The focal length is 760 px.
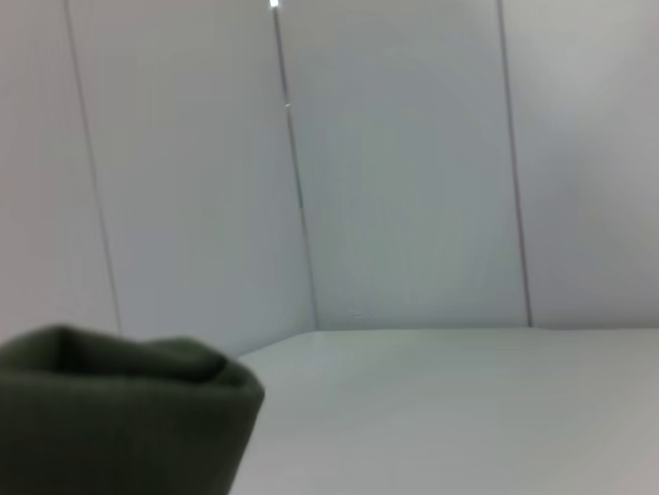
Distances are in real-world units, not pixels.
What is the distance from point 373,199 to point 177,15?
40.0 cm

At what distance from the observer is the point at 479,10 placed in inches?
41.85

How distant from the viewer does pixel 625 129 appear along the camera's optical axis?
3.128ft

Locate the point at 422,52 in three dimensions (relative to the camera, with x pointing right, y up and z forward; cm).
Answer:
(13.7, 28.7, 112.7)

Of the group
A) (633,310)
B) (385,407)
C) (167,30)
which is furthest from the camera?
(167,30)

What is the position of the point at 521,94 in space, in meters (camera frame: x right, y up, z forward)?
(0.260, 0.207, 1.034)

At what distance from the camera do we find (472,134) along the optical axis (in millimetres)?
1087

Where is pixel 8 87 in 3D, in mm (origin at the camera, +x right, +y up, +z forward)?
(-376, 187, 912)

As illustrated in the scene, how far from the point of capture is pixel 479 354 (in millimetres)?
936

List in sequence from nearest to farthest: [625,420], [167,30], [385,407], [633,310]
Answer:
[625,420]
[385,407]
[633,310]
[167,30]

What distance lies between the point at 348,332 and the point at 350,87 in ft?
1.290

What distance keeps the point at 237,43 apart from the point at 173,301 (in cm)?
43.2

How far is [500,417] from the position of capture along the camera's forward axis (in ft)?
2.224

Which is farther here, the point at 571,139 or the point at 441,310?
the point at 441,310

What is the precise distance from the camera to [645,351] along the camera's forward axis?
842 millimetres

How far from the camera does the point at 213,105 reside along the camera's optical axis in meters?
1.165

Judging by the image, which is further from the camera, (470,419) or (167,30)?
(167,30)

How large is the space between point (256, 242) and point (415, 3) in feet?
1.419

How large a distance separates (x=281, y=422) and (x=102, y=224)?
39.2 centimetres

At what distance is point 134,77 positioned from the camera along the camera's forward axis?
3.466ft

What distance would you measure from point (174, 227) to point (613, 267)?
0.598m

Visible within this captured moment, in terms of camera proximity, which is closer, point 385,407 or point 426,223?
point 385,407

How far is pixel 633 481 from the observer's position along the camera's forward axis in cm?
50.0
